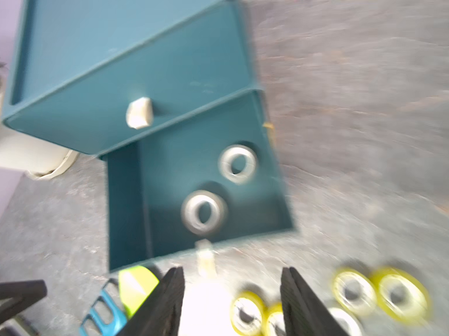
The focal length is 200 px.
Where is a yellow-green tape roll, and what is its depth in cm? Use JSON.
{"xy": [404, 300], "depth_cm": 22.7}
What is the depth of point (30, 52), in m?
0.152
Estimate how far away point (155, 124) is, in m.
0.184
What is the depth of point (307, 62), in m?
0.335
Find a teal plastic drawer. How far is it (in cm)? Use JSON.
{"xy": [165, 166], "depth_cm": 26.3}
